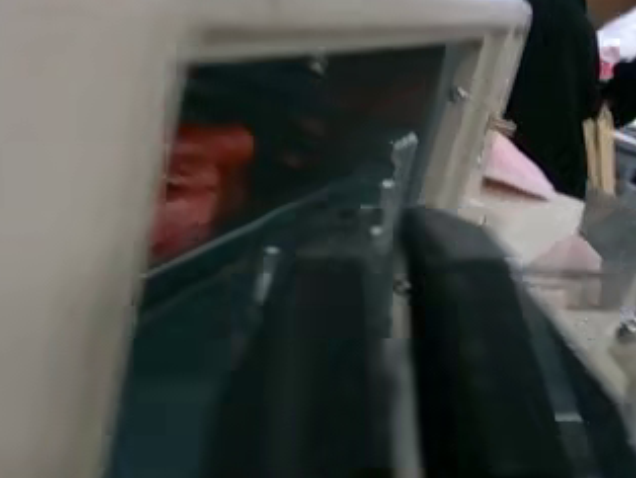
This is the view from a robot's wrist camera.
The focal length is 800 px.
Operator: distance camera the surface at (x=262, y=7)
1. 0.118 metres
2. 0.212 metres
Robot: 1. 0.118 metres
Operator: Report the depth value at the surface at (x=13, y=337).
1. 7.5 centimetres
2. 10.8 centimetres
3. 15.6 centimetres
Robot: 2. 10.8 centimetres
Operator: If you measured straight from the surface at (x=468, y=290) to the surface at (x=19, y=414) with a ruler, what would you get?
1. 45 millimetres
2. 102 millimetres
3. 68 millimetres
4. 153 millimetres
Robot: 3. 68 millimetres
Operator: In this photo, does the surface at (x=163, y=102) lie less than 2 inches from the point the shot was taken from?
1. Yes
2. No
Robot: 2. No
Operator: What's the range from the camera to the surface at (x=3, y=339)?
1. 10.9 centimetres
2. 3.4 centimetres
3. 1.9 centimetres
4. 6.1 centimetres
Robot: 1. 10.9 centimetres
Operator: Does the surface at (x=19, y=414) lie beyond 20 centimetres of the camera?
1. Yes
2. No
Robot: 2. No
